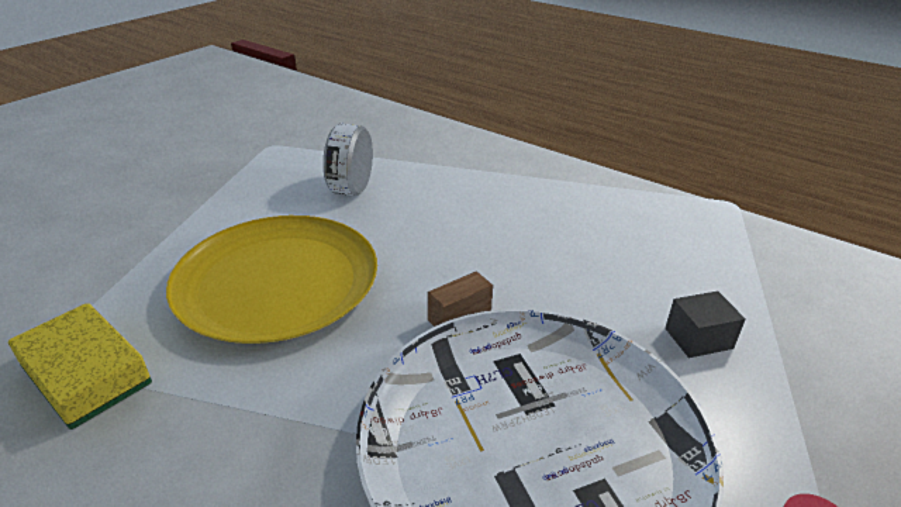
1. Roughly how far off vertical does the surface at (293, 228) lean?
66°
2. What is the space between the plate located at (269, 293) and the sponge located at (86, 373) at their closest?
0.046 m
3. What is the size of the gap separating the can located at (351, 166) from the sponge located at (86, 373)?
0.279 m
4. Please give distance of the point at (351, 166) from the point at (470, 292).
0.244 m
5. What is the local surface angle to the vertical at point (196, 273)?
70°
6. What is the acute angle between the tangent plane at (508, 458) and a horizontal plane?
0°
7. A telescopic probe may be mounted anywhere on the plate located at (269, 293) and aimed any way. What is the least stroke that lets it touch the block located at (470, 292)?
0.061 m
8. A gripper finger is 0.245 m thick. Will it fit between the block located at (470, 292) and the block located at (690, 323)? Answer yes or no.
no
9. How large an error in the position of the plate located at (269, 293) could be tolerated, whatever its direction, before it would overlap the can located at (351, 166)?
0.055 m
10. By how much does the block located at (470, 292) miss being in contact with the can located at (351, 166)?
0.219 m
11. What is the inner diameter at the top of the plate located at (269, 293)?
0.199 m
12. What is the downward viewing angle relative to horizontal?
36°
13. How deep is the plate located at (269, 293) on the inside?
0.014 m
